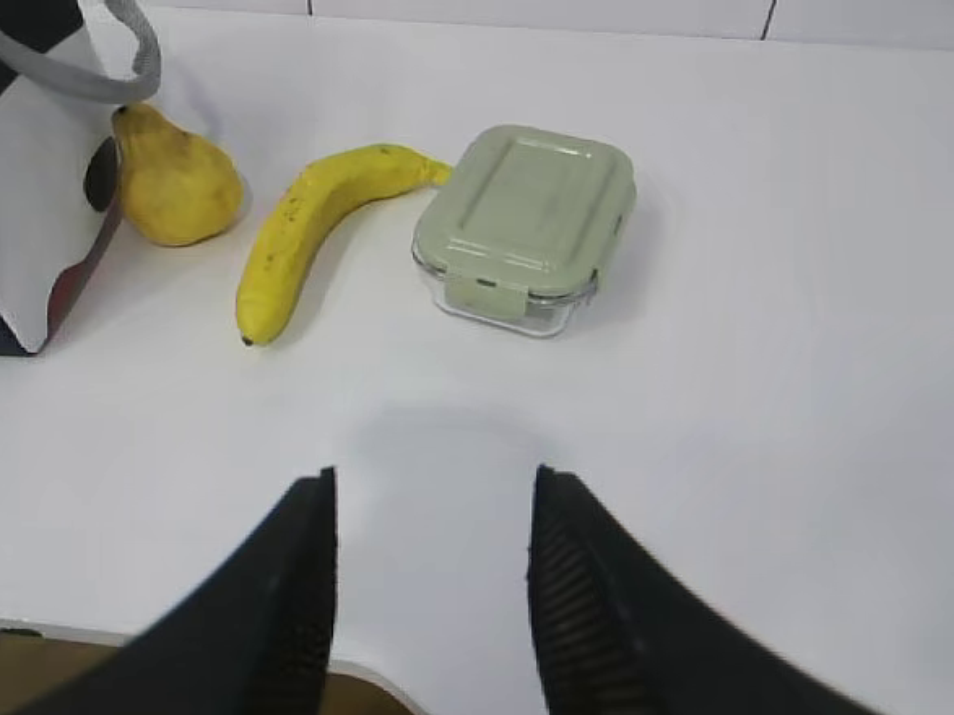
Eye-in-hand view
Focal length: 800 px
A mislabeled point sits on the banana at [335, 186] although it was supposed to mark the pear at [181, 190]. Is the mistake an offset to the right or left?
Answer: Right
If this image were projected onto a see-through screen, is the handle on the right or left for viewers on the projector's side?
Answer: Left
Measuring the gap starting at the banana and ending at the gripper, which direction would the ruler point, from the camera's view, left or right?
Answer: Right
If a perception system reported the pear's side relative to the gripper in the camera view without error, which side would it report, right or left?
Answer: Left
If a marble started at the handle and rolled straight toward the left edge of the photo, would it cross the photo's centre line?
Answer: No
